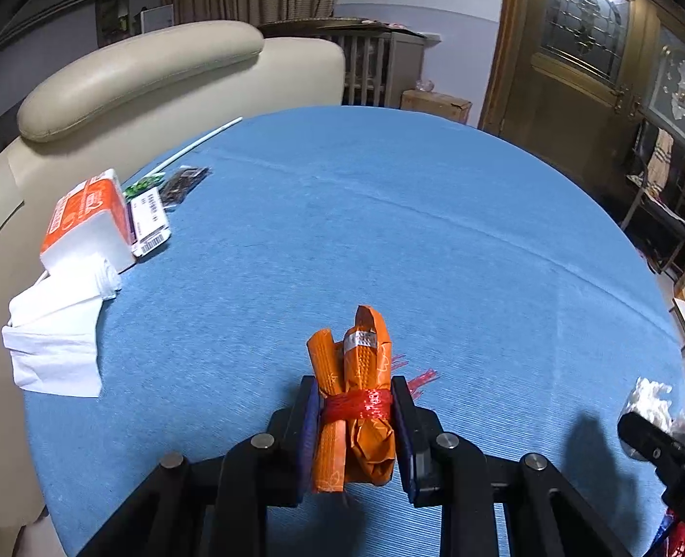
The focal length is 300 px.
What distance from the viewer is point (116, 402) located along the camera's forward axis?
14.7cm

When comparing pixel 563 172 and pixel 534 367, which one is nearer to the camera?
pixel 534 367

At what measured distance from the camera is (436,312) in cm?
20.6

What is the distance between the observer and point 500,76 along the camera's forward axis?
5.496ft

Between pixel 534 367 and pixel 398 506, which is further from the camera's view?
pixel 534 367

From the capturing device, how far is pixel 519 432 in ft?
0.47

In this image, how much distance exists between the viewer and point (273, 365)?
17.4 cm

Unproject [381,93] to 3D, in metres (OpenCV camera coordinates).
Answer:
(0.248, -1.252, 1.727)

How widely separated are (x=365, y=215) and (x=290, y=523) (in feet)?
0.84

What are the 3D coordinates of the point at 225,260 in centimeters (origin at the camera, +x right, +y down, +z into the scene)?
(-9.8, -1.7, 23.8)

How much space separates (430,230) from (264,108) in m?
0.53

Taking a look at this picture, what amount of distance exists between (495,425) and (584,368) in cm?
10.4

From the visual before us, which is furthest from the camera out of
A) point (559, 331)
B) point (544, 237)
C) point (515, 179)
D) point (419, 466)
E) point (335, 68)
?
point (335, 68)

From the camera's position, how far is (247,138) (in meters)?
0.45

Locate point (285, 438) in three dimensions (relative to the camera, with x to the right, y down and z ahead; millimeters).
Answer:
(-16, 44, 73)

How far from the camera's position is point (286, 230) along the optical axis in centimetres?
26.5

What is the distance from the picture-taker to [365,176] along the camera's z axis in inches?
13.39

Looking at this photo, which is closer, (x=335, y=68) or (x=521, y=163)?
(x=521, y=163)

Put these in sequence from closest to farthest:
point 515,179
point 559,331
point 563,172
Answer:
point 559,331 → point 515,179 → point 563,172

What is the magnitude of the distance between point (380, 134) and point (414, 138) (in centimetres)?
5.8

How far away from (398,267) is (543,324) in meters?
0.13

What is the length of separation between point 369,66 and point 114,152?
1.81m

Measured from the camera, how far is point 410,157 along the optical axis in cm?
39.3
